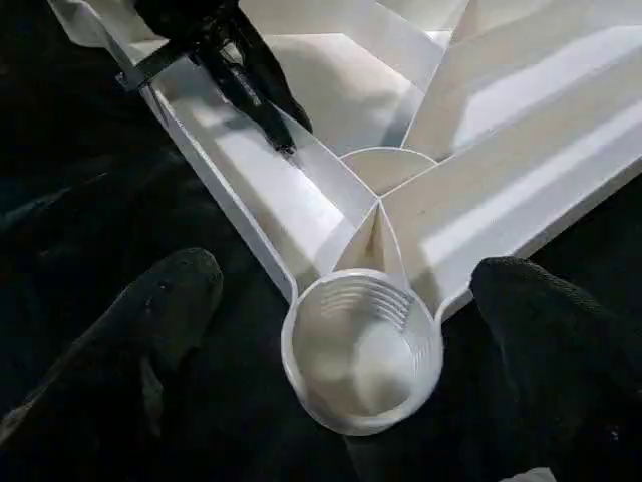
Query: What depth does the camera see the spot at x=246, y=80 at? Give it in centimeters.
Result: 24.1 cm
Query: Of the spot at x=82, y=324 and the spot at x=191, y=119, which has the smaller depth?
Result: the spot at x=82, y=324
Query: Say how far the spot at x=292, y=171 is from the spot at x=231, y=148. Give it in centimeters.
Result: 4.5 cm
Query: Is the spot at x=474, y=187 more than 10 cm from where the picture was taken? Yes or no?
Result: yes
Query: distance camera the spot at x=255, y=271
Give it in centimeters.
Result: 21.0 cm
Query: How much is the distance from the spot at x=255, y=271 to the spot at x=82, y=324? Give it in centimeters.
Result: 8.6 cm
